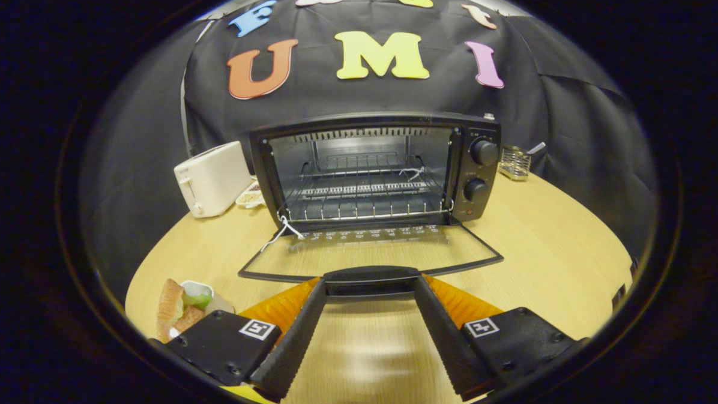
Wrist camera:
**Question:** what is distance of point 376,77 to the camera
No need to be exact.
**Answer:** 55 cm

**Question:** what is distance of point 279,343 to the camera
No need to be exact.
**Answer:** 6 cm

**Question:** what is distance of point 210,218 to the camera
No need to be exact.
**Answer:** 39 cm

